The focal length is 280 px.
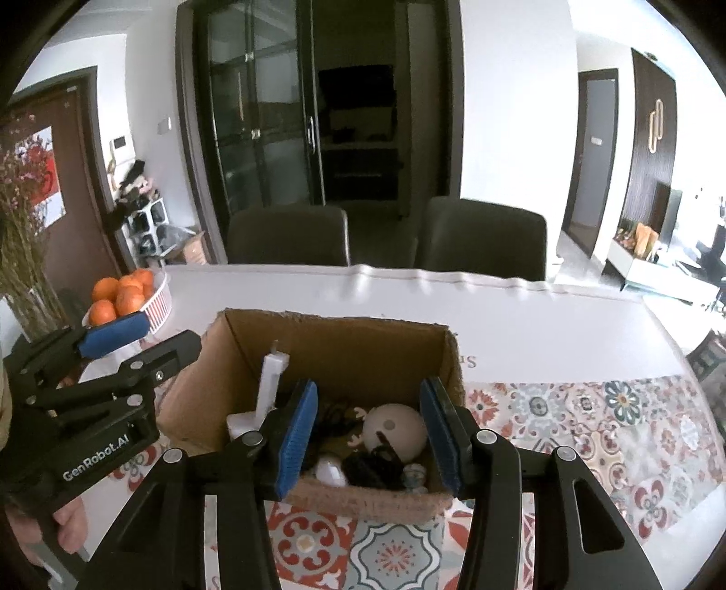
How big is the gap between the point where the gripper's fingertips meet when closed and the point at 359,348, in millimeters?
136

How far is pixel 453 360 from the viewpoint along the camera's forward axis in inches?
8.29

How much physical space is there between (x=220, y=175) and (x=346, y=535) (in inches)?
72.32

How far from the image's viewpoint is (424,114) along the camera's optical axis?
1166 millimetres

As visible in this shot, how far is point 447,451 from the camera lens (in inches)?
3.14

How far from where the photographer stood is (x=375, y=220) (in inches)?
67.86

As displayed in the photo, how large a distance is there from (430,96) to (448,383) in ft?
4.845

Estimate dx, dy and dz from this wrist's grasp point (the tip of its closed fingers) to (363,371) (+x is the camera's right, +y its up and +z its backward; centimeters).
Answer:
(-0.5, -2.5, -15.7)

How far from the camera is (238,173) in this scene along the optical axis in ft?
4.633

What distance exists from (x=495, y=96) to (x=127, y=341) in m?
1.434

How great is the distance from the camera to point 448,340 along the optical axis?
229 millimetres

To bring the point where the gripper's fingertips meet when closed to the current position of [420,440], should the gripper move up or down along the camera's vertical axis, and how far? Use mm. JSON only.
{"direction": "down", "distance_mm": 96}

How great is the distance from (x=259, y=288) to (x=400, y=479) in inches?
18.87

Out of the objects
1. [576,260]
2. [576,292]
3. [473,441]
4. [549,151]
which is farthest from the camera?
[576,260]

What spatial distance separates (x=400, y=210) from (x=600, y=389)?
1.449 metres

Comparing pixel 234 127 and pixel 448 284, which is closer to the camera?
pixel 448 284

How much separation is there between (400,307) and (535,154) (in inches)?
46.00

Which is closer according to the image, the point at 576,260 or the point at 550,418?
the point at 550,418

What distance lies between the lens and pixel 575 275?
6.465 ft

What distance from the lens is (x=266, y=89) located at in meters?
1.075

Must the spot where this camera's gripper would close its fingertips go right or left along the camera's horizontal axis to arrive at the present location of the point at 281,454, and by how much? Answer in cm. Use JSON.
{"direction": "left", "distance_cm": 2.6}

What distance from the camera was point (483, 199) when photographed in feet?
3.965

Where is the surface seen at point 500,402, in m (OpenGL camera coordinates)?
(0.179, -0.121, -0.334)

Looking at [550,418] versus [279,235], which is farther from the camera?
[279,235]

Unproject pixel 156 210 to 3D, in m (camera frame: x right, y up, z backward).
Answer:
(-1.423, 0.688, -1.395)

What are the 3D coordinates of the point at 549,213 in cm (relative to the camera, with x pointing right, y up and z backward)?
(95.7, 51.7, -117.6)

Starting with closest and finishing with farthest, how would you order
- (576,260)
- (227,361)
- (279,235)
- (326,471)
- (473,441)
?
(473,441) → (326,471) → (227,361) → (279,235) → (576,260)
